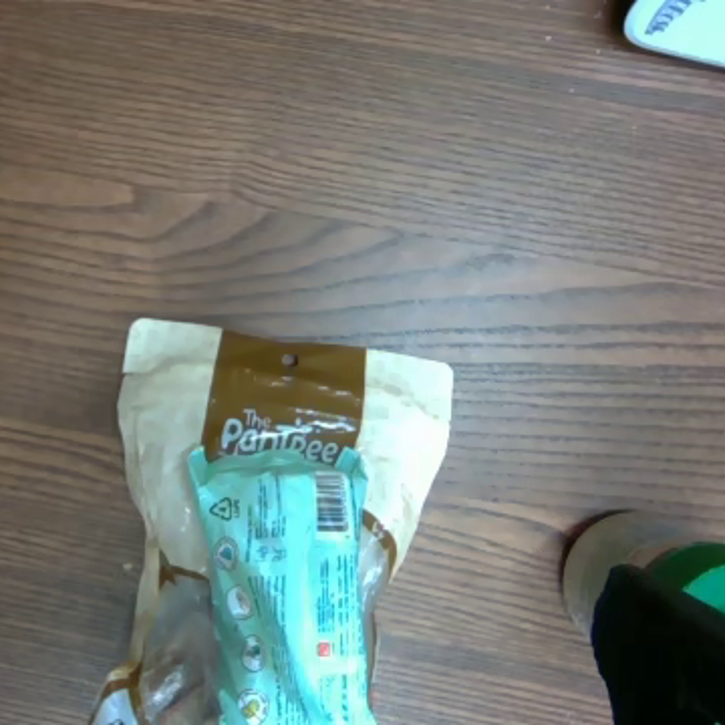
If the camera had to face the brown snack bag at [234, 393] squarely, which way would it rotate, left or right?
left

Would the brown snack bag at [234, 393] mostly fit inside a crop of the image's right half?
no

